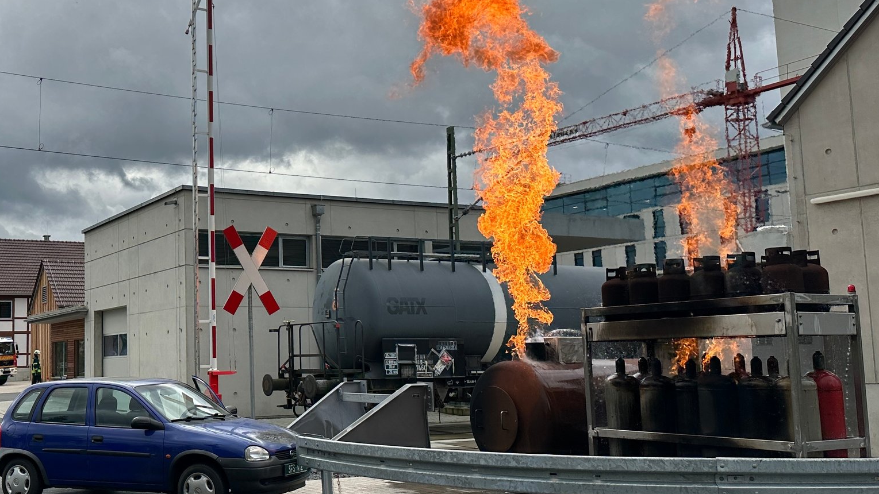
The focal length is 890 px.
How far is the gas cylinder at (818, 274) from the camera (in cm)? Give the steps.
Edges: (815, 250), (817, 294)
Physical span ≈ 40.1 cm
Apparent span = sqrt((817 - 815)^2 + (294 - 250)^2) = 44 px
Distance from the camera = focal length * physical span / apparent span = 890 * 40.1 / 44 = 811.1 cm
